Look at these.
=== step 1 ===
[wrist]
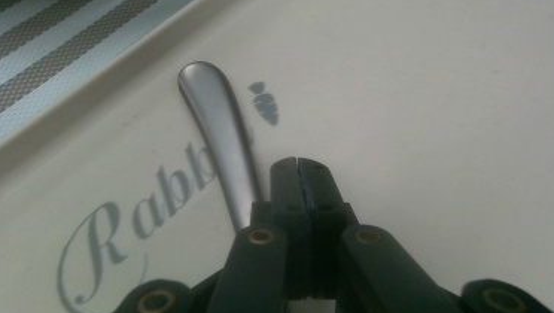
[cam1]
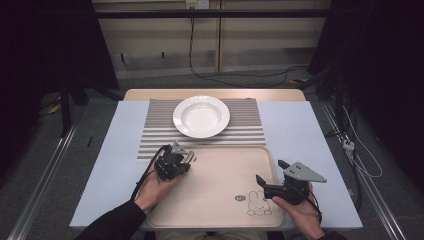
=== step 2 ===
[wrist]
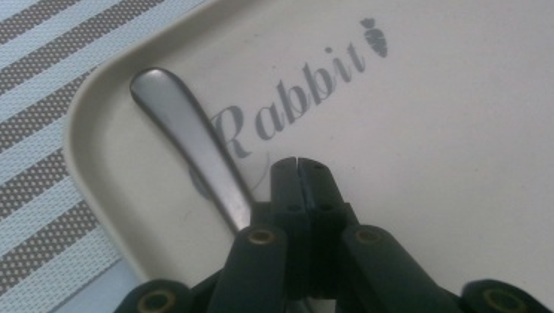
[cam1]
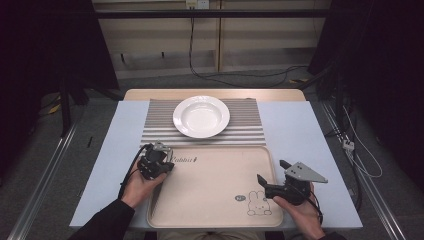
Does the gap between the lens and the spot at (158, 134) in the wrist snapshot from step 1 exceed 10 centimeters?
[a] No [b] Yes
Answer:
b
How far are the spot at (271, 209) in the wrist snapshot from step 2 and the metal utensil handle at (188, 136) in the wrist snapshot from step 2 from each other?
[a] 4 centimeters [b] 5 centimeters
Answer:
b
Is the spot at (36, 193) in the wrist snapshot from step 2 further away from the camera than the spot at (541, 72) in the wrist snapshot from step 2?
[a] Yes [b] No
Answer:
b
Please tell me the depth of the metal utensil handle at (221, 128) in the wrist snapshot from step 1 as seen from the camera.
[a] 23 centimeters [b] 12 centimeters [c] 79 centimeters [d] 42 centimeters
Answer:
b
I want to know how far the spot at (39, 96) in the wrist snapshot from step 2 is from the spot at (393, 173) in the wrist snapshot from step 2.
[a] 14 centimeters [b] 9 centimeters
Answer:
a
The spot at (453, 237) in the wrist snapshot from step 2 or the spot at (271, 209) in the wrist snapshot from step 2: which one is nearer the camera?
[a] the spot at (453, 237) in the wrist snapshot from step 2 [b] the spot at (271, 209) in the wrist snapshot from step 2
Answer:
b
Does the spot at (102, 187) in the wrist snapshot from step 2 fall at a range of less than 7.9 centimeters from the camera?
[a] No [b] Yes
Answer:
a
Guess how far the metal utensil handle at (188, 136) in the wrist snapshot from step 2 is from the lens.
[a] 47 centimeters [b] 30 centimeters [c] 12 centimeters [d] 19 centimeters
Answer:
c
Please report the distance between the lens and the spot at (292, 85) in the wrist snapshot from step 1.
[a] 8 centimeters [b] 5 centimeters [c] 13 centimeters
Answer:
c
